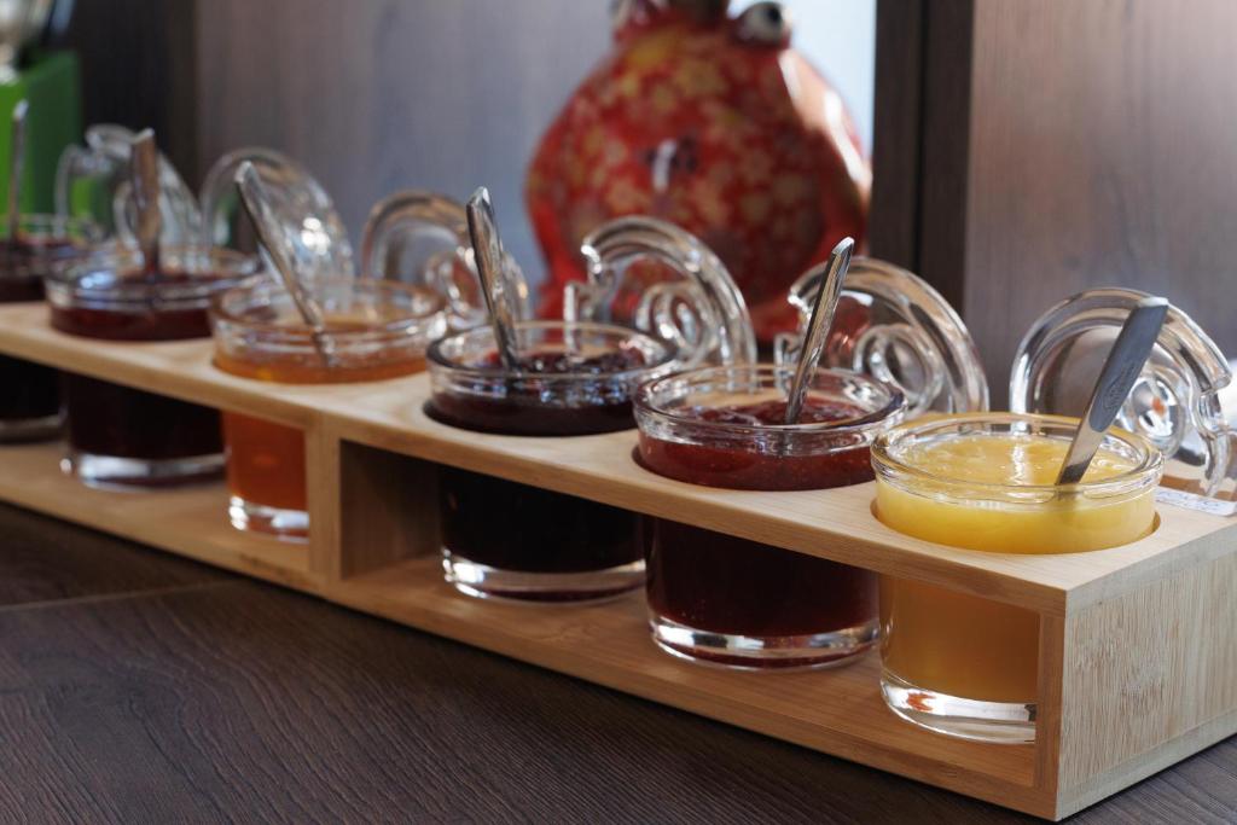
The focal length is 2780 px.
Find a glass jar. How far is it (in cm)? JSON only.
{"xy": [576, 402], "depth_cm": 85.7}
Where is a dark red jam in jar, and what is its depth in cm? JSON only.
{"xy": [744, 571], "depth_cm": 80.0}
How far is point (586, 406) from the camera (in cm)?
85.8
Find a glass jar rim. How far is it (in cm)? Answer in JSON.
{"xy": [1063, 422], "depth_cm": 79.3}
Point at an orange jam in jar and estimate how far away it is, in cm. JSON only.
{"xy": [991, 515], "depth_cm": 74.5}
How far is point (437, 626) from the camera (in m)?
0.872
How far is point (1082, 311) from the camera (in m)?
0.810
